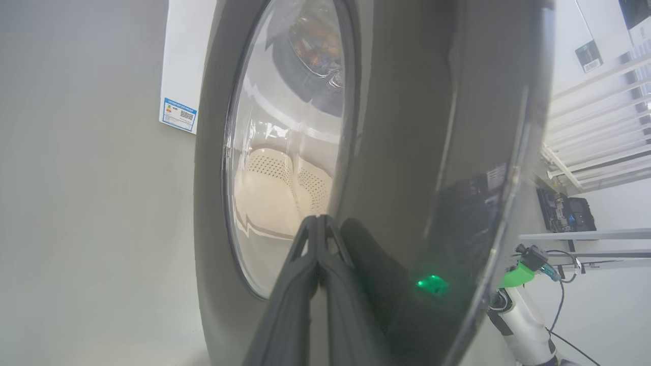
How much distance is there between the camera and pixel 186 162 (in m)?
0.63

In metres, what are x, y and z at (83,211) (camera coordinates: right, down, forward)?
(-0.497, 0.066, 0.487)

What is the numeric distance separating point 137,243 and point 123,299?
0.359 feet

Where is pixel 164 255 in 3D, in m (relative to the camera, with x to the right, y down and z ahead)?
(-0.353, 0.169, 0.533)

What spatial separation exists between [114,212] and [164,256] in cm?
14.1

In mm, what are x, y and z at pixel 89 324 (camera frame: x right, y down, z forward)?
(-432, 267, 427)

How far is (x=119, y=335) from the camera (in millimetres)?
443

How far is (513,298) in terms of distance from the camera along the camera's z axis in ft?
1.29

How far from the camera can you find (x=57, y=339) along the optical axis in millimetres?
395

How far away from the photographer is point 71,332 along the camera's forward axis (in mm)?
409

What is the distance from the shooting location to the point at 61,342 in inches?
15.61

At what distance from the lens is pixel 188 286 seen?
1.750 ft

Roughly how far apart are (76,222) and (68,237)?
0.103 feet

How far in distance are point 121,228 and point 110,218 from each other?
3.2 centimetres

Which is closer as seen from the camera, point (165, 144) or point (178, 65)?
point (178, 65)

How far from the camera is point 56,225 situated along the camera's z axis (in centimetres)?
45.4

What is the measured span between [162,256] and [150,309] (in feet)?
0.34

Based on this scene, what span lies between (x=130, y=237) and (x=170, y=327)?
205 mm

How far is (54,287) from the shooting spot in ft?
1.38

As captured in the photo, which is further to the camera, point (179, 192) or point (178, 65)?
point (179, 192)
